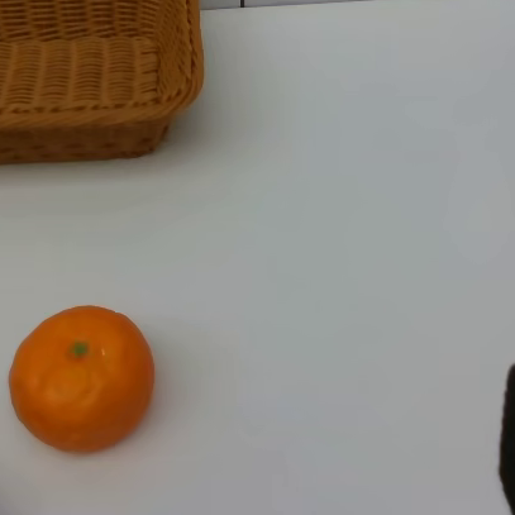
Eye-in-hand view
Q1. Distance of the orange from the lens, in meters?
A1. Approximately 0.371 meters.

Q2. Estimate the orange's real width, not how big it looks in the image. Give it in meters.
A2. Approximately 0.073 meters.

